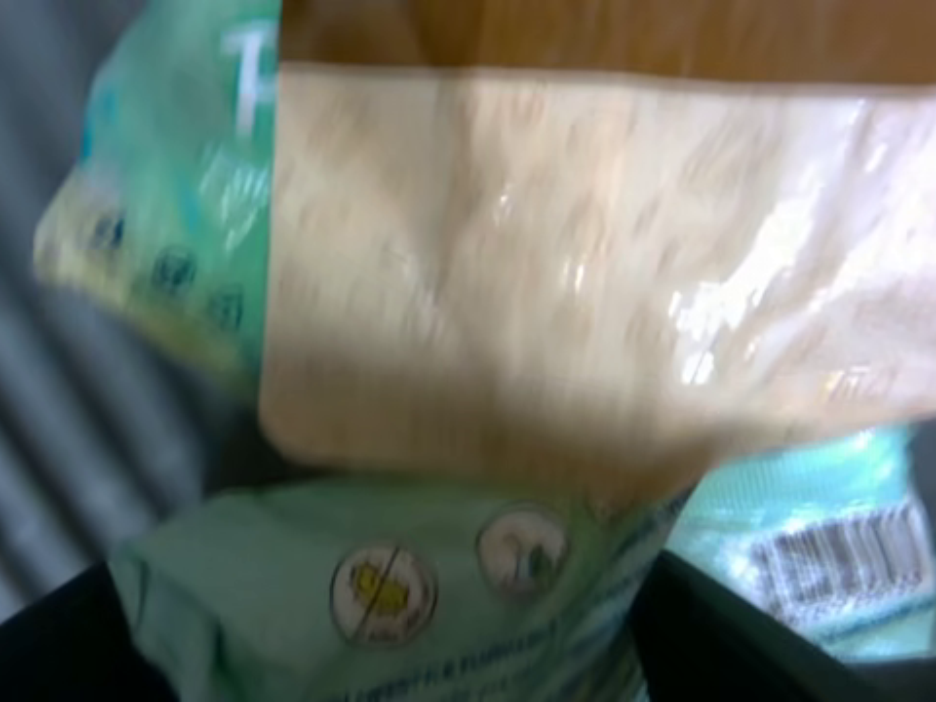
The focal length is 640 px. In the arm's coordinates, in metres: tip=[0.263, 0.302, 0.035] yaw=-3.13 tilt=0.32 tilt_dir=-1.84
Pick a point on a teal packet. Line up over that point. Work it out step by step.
Teal packet: at (389, 624)
Spot straight below the gripper: (403, 577)
Offset right in the picture ~ -0.004 m
Offset up in the picture ~ 0.006 m (as if seen from straight overhead; perspective puts the point's pixel below the landing spot)
Picture right, in the arm's axes = (cos(yaw), sin(yaw)) = (cos(-3.13), sin(-3.13)) = (-1.000, -0.012)
Picture up, in the arm's axes = (-sin(yaw), cos(yaw)) = (0.012, -1.000)
Move = offset right * picture right + offset up * picture up = -0.004 * (-1.000, -0.012) + 0.006 * (0.012, -1.000) = (0.004, -0.006) m
Target = tip + move = (0.263, 0.302) + (0.004, -0.006) = (0.267, 0.296) m
Length of the move = sqrt(0.004**2 + (-0.006)**2) = 0.007 m
Already lined up (within 0.02 m)? 0.007 < 0.02, so yes
